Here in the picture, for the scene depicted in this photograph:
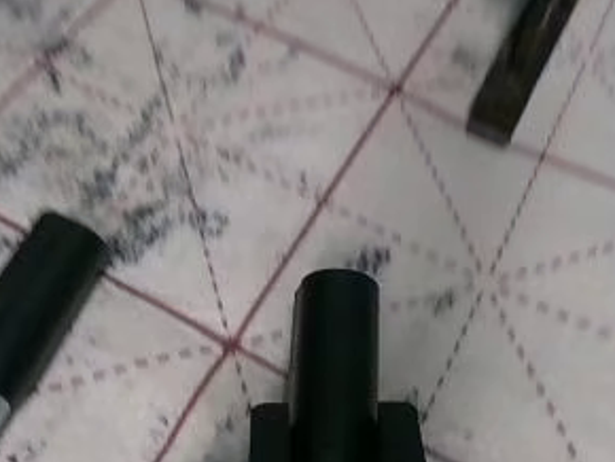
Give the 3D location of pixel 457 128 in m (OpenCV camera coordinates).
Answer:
(0.046, -0.032, 0.258)

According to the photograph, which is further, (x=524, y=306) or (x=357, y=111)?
(x=357, y=111)

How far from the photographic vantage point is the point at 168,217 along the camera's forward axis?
23.2cm

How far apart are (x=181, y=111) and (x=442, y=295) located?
96 mm

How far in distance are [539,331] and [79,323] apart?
0.119m

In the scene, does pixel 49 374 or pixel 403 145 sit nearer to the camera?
pixel 49 374

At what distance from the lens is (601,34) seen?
287mm

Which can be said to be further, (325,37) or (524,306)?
(325,37)

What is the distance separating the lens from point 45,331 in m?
0.200

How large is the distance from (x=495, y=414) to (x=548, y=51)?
10.8cm

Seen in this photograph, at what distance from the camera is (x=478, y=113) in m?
0.252

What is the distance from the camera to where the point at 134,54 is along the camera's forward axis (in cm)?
26.5

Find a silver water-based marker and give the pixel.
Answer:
(338,359)

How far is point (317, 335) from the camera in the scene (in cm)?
17.2

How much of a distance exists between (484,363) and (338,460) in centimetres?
6.7

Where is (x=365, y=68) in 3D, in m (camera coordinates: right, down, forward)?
(0.019, -0.053, 0.269)

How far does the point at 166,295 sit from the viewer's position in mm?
220

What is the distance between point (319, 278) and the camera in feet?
0.582
